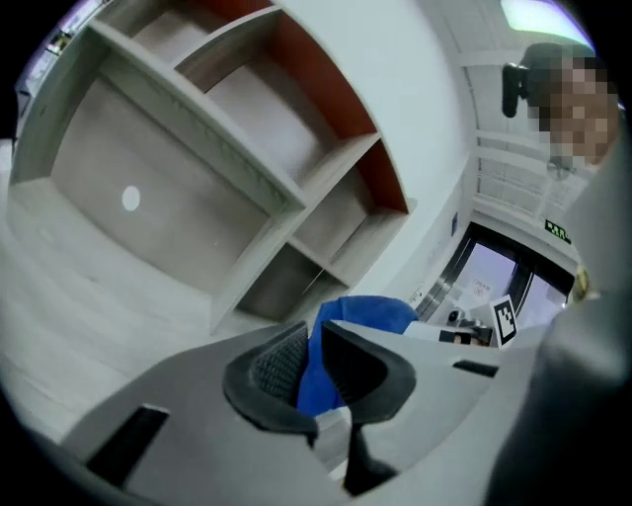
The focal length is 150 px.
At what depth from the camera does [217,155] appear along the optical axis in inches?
9.26

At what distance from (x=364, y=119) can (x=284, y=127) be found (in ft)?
0.58

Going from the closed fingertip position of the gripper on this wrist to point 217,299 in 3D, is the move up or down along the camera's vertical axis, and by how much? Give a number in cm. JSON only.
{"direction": "down", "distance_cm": 6.5}

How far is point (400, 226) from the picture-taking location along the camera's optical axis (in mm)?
409

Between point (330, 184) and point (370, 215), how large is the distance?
0.30 metres

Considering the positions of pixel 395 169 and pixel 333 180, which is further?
pixel 395 169

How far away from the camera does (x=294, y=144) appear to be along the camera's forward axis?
308 mm

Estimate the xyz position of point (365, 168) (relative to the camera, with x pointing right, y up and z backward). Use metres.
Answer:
(0.139, 0.234, -0.378)

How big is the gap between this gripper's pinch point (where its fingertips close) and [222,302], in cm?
28.3

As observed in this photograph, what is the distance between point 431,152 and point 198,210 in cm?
95.7

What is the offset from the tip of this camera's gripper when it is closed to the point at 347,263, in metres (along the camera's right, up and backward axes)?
(0.089, 0.016, -0.353)

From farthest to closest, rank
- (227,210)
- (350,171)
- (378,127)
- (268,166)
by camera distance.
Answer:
(350,171)
(227,210)
(378,127)
(268,166)

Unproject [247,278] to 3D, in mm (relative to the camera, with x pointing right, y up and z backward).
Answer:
(-128, -50, -261)

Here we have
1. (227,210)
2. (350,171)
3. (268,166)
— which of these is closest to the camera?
(268,166)

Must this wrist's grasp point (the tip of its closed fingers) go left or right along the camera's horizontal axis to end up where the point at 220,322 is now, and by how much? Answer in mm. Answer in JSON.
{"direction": "left", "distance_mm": 202}

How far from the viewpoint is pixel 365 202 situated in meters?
0.48

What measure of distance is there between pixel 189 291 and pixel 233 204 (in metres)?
0.25

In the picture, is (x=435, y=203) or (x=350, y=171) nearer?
(x=350, y=171)

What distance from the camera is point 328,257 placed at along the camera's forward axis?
19.85 inches

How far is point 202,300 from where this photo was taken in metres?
0.32

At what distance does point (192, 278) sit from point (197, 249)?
3.28 inches

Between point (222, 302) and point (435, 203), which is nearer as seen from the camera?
point (222, 302)

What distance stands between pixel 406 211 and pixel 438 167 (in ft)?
1.92

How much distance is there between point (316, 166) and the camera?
0.34 meters

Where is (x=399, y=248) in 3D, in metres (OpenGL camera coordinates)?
(0.438, 0.015, -0.727)

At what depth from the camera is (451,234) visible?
1.28 meters

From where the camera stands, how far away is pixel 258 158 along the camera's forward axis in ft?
0.60
